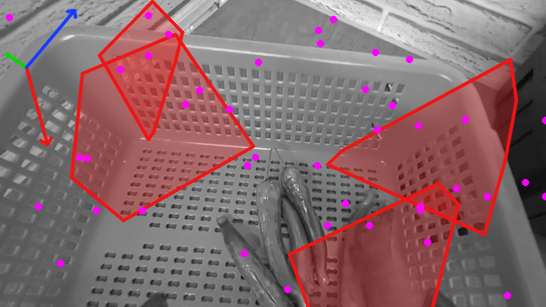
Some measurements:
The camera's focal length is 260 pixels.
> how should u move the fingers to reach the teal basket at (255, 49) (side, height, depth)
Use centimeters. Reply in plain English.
Roughly 3.5 cm to the left, 6.4 cm up and 16.0 cm forward.
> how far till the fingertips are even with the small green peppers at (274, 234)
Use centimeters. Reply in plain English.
Close to 10.6 cm.
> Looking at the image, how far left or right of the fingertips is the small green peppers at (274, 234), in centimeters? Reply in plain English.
Just about 2.0 cm to the left.
